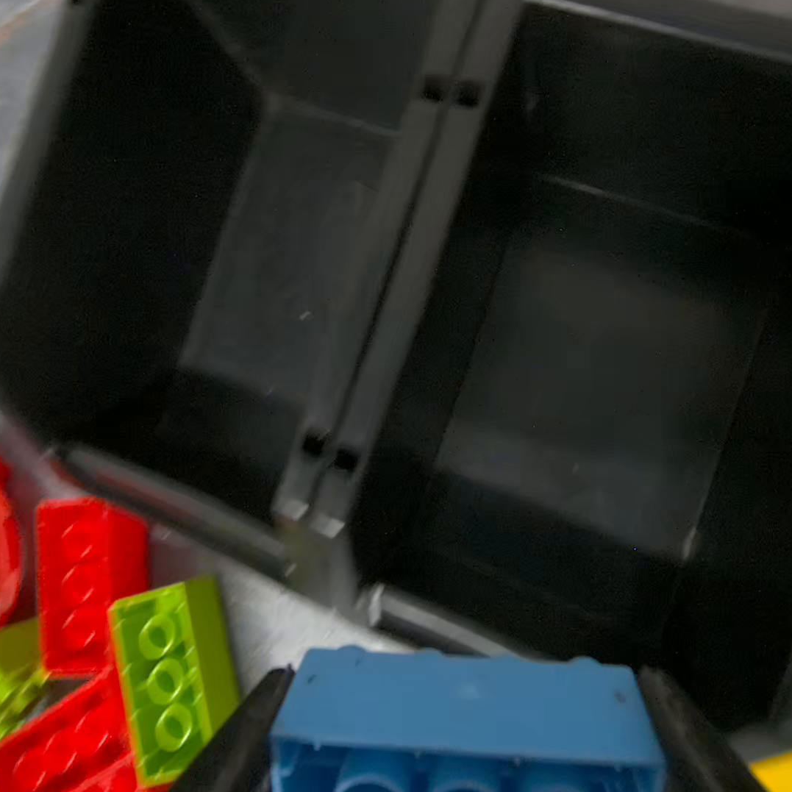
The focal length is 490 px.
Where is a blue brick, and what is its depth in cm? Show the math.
Location: (434, 751)
Opposite edges: (272, 749), (660, 749)
Size in pixels = 660 - 272 = 388 px
Real size ~ 5.8 cm
Distance from the camera = focal length * real size / size in pixels = 490 * 5.8 / 388 = 7.3 cm
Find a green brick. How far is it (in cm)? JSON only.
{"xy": [170, 628], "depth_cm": 18.9}
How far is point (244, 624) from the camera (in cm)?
20.7
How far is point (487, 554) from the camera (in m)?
0.187
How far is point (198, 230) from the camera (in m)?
0.203
